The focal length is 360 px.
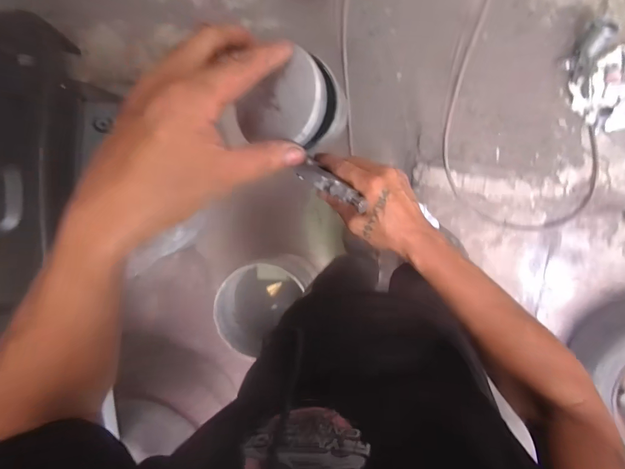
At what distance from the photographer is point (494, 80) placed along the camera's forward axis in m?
1.182

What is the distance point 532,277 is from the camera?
1.207m

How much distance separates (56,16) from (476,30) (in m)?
1.489

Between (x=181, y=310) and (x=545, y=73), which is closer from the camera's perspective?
(x=545, y=73)

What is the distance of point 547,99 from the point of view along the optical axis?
1.118 meters

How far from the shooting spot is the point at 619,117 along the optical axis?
1.091m

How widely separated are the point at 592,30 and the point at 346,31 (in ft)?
2.722

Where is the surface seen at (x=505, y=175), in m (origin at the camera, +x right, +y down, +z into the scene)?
(0.697, -0.214, 1.207)

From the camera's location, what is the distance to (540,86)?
1120mm

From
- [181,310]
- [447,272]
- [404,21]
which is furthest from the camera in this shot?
[181,310]

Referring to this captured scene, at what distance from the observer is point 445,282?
1.237 feet

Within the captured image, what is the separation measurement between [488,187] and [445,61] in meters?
0.475

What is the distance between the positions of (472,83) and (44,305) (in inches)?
52.61

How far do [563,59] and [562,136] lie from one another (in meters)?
0.260

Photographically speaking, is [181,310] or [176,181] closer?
[176,181]

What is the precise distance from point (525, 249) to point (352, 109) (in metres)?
0.836

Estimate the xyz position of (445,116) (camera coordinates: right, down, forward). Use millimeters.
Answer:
(484, -425, 1242)

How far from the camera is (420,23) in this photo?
1.208 meters

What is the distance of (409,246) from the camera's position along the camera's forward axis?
0.388 metres

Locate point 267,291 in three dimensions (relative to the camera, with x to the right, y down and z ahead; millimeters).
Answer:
(-142, 189, 1221)

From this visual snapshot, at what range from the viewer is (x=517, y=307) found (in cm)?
35.4

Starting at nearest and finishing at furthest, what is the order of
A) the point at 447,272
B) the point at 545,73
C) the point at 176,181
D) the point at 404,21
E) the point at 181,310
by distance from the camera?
the point at 176,181 → the point at 447,272 → the point at 545,73 → the point at 404,21 → the point at 181,310
